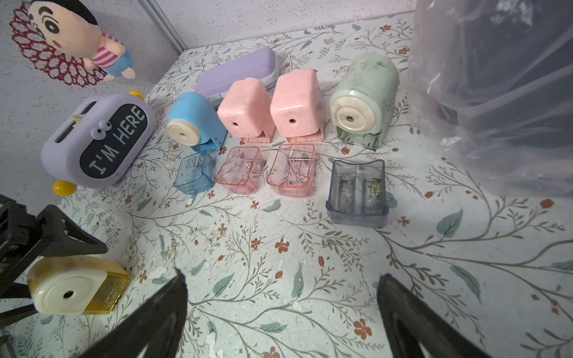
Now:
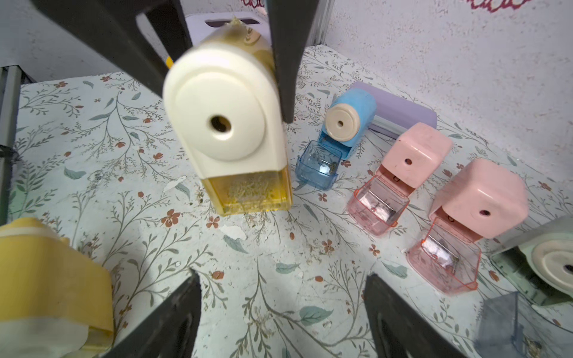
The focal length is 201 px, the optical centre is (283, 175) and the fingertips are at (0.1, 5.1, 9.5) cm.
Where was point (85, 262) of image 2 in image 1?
out of view
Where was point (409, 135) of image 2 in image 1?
[222, 105]
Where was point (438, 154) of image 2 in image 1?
[243, 103]
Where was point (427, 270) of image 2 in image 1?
[294, 188]
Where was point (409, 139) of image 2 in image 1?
[222, 109]
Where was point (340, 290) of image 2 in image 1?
[236, 254]
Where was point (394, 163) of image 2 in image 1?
[233, 131]
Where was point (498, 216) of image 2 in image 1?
[298, 117]
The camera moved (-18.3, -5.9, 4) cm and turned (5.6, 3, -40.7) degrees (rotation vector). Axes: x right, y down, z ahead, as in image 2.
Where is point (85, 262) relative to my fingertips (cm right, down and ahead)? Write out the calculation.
Same point in image 1: out of view, so can't triangulate
Depth by eye ≈ 15.1 cm
Right of the camera ≈ -15.0 cm
Down from the camera ≈ 6.2 cm
Offset = (right, down, depth) - fingertips = (-15.0, 6.2, 15.1) - (0.1, 5.1, 9.5) = (-15.1, 1.1, 5.6) cm
Between the fingers? no
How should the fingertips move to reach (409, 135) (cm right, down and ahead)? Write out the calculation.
Same point in image 1: (222, 105)
Lens distortion: small
Without the rotation = (222, 105) rotated by (-5.6, -3, 40.7) degrees = (266, 99)
Disparity in x = 266 - 409 = -143 px
Pixels from centre = 266 - 283 = -17 px
Depth = (focal length × move right - pixels from centre × move ahead) / disparity = (201 × (-18.3) - (-17) × 4) / (-143) = (-3678.3 - (-68)) / (-143) = -3610.3 / (-143) = 25.2 cm
Right of the camera ≈ 15.8 cm
Down from the camera ≈ -4.7 cm
Offset = (right, down, depth) - fingertips = (15.8, -4.7, 25.2) - (0.1, 5.1, 9.5) = (15.7, -9.8, 15.7) cm
Between the fingers? no
